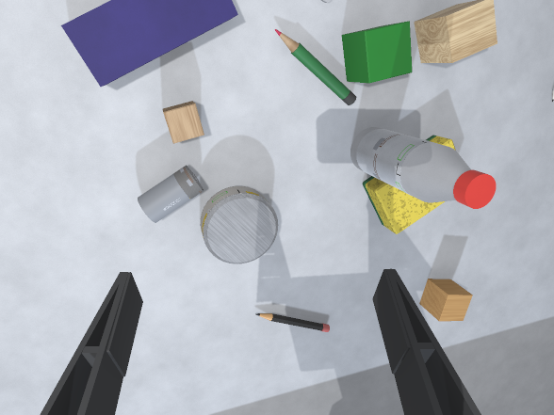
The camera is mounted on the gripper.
- Give the horizontal offset in the image from the fingertips to the block at column 151, row 20. (Unit: centimeters) Don't use digits.
- nine centimetres left
- How far in front of the end effector tip, along its axis, is the marker at column 318, row 70? (Unit: centimeters) Don't use digits.
- thirty-one centimetres
- Is my hand nearer to the block at column 183, row 121 or to the cube at column 378, row 53?
- the block
- how far is the hand from the can at column 238, row 225 at the finger tips
(Unit: centimeters) Don't use digits.
- twenty-nine centimetres
- How long is a straight line from the fingertips to the bottle at column 420, row 167? (Unit: centimeters) Don't use digits.
- twenty-seven centimetres
- Where does the marker at column 318, row 70 sit, left or right, with respect to the gripper?
- right
- What's the along-axis gap between the gripper tips and the block at column 151, row 20? (Unit: centimeters) Don't use digits.
- twenty-seven centimetres
